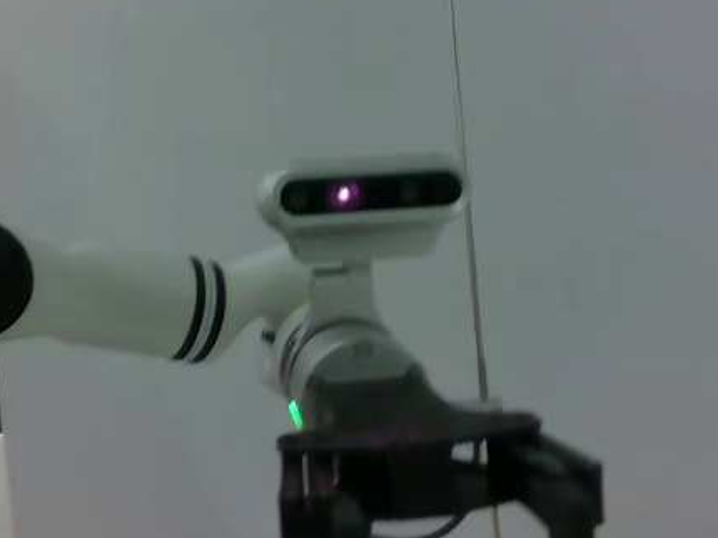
Report the depth value at point <174, 470>.
Answer:
0.827 meters
Please tell me the depth of point <486, 27> as seen from the camera.
Answer:
0.801 meters
Has point <621, 187> got more than 2 meters of space between it and the camera? (Y/N)
Answer:
N
Estimate how far from the lens point <606, 72> is.
Answer:
0.803 meters
